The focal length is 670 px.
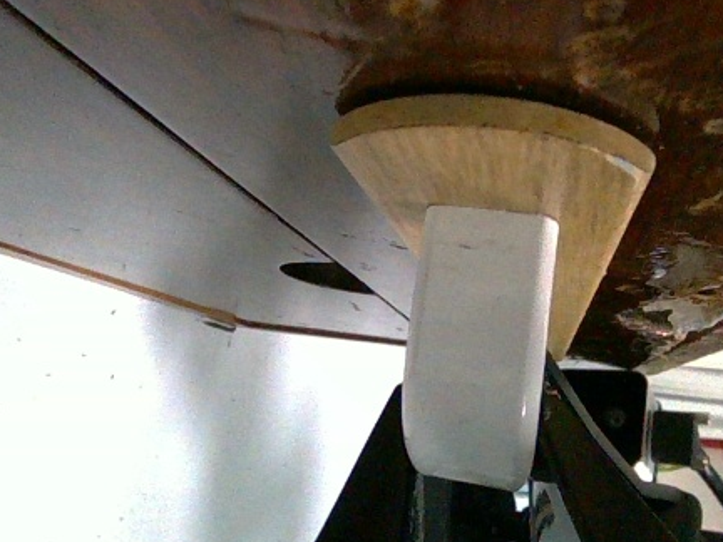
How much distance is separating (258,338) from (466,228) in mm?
316

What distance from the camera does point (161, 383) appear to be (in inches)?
11.24

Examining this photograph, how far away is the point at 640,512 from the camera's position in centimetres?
7.3

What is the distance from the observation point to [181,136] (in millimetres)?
76

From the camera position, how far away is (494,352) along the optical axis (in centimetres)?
6.5

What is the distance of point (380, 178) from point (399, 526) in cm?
3.7

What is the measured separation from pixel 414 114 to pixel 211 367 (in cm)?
29.0

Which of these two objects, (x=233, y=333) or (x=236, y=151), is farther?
(x=233, y=333)

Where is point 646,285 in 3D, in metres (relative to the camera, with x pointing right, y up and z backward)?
(0.045, -0.002, -0.104)

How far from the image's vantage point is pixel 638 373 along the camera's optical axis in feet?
0.82

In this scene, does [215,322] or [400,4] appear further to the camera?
[215,322]

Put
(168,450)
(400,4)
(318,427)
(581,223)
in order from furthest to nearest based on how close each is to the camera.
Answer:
(318,427) → (168,450) → (581,223) → (400,4)

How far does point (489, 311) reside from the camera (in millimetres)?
65

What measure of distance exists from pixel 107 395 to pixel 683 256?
0.22m

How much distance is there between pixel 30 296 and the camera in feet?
0.69

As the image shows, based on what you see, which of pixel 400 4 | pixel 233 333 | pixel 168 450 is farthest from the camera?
pixel 233 333

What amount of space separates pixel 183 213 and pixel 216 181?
0.03 meters

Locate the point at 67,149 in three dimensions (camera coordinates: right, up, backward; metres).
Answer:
(-0.038, 0.016, -0.089)

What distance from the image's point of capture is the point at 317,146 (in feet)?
0.23

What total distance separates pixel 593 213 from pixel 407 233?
0.080 ft

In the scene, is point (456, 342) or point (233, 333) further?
point (233, 333)

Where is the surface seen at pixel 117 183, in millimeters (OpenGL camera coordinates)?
(-36, 13, -101)

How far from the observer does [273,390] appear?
401 millimetres
